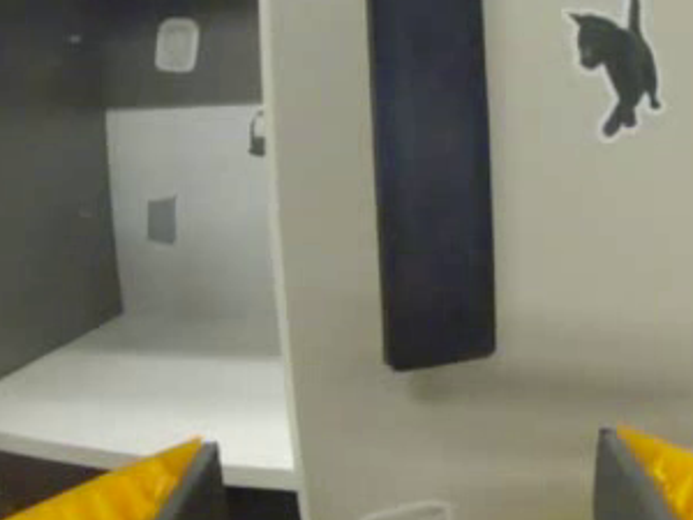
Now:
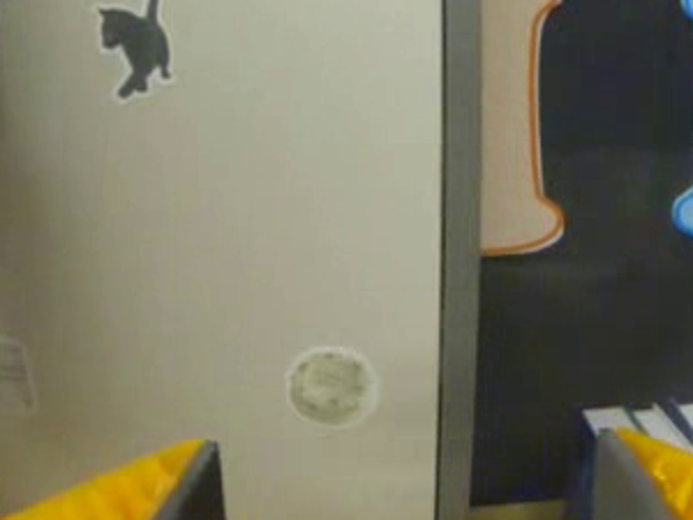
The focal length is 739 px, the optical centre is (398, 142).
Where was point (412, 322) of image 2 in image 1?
out of view
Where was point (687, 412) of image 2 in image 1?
out of view
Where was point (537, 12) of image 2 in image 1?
out of view
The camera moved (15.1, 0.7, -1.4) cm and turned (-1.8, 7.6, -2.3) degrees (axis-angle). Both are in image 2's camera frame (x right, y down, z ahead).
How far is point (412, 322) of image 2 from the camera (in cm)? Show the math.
In image 1: out of view, so can't triangulate
Depth ~ 33.9 cm
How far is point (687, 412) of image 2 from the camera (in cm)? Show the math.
In image 1: out of view, so can't triangulate
Depth ~ 52.3 cm
